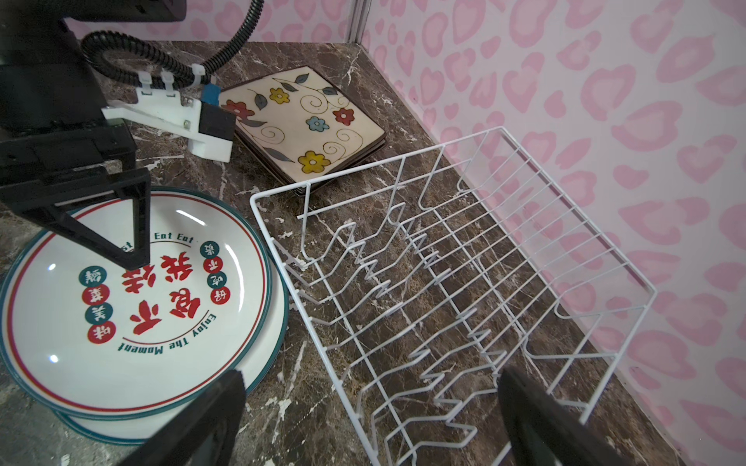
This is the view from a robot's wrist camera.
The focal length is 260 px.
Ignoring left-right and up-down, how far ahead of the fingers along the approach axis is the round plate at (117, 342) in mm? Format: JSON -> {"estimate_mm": 106}
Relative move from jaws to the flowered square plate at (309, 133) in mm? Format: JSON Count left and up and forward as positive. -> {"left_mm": 105, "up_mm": 34, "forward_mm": 393}
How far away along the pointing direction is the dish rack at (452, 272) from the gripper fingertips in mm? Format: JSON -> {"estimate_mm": 293}
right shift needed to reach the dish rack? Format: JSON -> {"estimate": true}
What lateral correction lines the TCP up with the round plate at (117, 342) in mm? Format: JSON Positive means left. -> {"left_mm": 231}
